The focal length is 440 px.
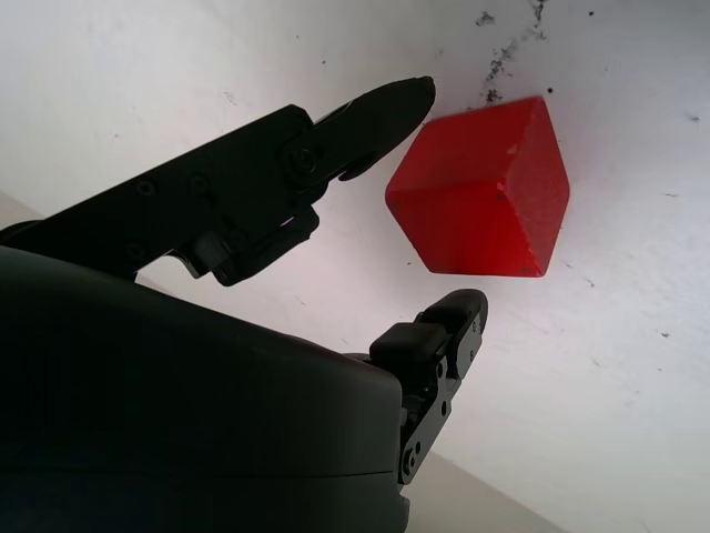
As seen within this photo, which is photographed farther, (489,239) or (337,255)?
(337,255)

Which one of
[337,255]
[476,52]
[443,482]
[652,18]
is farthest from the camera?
[443,482]

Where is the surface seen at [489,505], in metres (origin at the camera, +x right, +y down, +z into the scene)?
(0.197, 0.374, 0.680)

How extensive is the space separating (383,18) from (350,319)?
279 millimetres

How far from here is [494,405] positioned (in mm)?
407

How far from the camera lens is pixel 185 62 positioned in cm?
23.3

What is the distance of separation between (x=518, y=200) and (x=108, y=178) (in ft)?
1.339

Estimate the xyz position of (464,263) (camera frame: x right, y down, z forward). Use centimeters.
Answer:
(3.9, -0.2, 17.0)

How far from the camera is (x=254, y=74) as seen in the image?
0.708ft

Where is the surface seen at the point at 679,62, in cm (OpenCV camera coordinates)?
(9.4, -6.1, 12.8)

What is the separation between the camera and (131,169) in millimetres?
373

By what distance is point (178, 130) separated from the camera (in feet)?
0.949

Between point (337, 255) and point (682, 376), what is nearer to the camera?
point (682, 376)

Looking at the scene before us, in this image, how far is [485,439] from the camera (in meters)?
0.497

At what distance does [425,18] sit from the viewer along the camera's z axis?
153mm

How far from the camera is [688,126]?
14.0 cm

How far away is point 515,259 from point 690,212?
2.88 inches

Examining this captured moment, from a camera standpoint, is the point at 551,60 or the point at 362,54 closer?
the point at 551,60

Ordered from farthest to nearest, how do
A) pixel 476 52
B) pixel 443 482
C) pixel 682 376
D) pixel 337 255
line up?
pixel 443 482 > pixel 337 255 > pixel 682 376 > pixel 476 52

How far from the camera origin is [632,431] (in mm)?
316

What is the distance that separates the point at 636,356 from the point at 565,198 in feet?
0.429

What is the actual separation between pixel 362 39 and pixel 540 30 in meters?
0.068

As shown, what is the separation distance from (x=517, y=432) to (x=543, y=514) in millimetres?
315
